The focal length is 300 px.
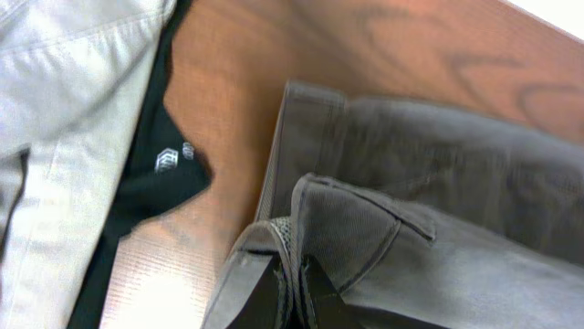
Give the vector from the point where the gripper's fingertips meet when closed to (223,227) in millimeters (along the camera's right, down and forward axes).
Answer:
(-60, 19, 156)

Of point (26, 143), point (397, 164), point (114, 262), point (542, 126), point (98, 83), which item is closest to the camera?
point (26, 143)

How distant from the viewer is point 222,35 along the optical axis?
262 millimetres

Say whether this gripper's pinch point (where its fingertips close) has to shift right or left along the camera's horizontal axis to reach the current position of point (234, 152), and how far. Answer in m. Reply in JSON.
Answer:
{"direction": "left", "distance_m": 0.051}

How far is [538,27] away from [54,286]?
0.527m

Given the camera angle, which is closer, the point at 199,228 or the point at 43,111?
the point at 43,111

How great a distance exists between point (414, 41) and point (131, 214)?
12.06 inches

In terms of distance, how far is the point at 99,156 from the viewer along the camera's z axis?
0.205 meters

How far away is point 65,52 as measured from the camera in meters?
0.188

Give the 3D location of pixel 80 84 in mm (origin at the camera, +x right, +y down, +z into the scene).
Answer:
(-140, -53, 192)

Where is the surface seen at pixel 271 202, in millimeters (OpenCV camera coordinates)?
(-20, 32, 256)

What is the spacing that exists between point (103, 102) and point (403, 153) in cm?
25.4

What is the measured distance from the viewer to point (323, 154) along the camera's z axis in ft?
0.882

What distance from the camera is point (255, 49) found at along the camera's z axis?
26.8 centimetres

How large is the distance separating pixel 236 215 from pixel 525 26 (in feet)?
1.256

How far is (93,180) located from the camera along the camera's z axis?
203 mm

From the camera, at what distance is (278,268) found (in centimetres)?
8.1

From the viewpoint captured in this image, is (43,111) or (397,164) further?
(397,164)

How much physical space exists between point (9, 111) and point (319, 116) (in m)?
0.215

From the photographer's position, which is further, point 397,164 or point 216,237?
point 397,164

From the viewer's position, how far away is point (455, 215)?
11.41 inches

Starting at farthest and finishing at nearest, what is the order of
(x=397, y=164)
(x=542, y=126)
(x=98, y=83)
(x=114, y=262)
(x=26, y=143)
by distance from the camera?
(x=542, y=126) → (x=397, y=164) → (x=114, y=262) → (x=98, y=83) → (x=26, y=143)

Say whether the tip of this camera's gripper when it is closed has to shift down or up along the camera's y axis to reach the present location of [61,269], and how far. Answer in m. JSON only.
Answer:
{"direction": "down", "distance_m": 0.036}

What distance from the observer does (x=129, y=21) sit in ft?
0.676

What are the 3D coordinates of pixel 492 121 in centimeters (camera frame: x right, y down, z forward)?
(21.2, -4.7, 31.6)

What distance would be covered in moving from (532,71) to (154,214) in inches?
16.58

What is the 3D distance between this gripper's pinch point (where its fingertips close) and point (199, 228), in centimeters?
17.2
